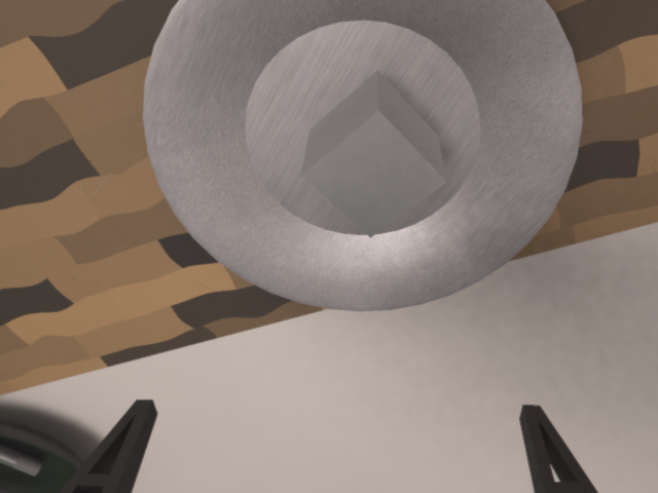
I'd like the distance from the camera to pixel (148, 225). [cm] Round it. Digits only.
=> 30
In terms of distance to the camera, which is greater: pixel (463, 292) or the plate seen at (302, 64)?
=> pixel (463, 292)
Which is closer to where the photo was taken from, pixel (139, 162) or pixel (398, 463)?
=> pixel (139, 162)
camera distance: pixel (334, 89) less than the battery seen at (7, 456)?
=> yes
